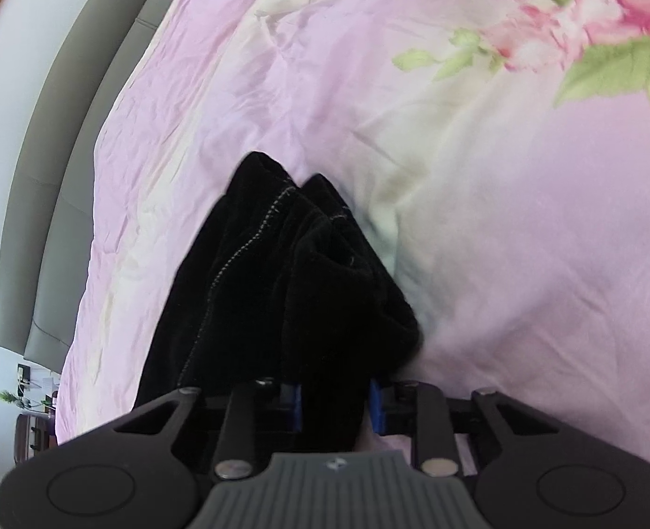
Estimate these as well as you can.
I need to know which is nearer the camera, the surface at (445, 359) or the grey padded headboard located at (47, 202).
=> the surface at (445, 359)
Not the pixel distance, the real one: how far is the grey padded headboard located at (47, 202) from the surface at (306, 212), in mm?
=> approx. 1325 mm
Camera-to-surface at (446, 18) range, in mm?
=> approx. 149 mm
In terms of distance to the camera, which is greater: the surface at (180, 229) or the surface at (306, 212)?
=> the surface at (180, 229)
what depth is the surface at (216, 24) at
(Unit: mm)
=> approx. 503 mm
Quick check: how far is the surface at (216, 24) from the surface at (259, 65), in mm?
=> approx. 304 mm
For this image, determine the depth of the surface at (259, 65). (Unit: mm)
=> approx. 335 mm
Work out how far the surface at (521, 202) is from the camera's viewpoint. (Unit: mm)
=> approx. 104 mm
